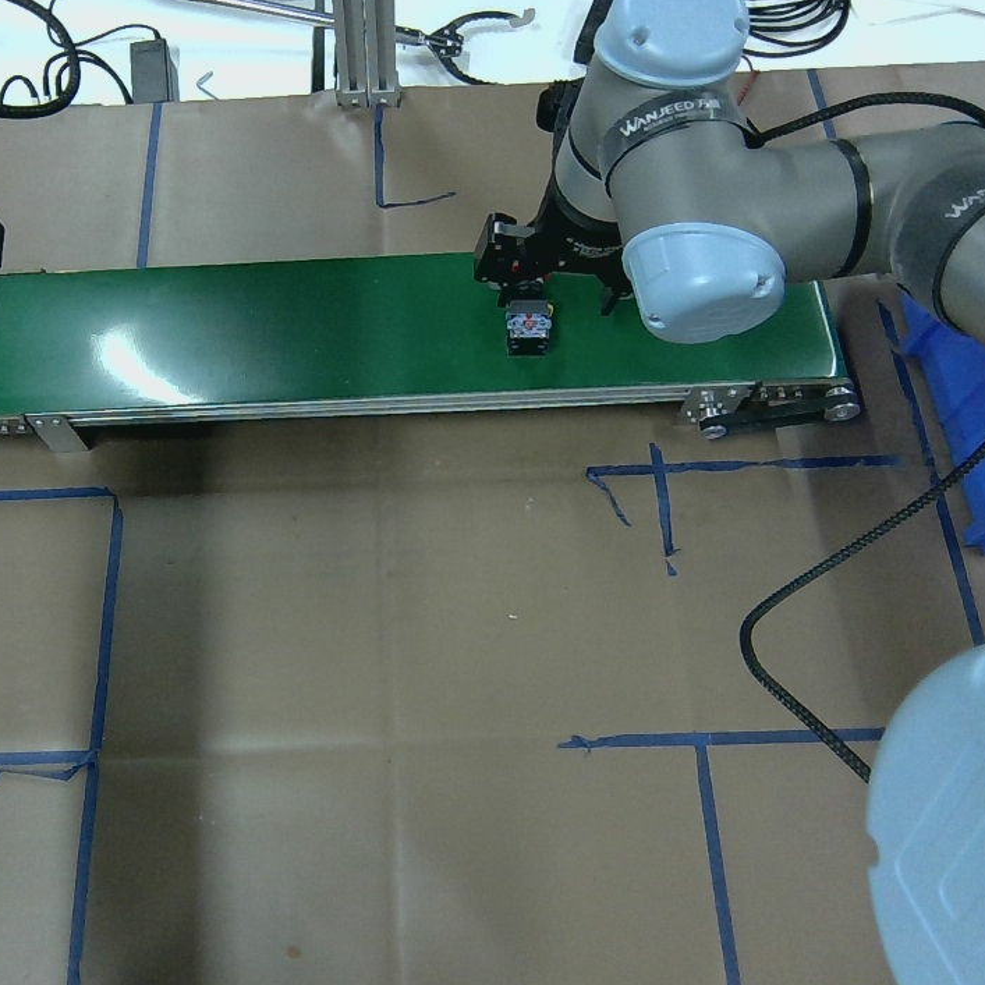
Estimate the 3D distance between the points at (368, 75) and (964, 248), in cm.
72.3
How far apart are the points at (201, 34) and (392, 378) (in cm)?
66.3
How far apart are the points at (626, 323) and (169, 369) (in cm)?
40.8
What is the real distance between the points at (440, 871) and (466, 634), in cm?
19.0
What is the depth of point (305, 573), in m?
0.850
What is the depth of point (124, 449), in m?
0.913
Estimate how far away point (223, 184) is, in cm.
104.1
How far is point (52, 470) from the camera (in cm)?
90.8
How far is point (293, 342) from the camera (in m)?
0.870
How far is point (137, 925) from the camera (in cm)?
74.2
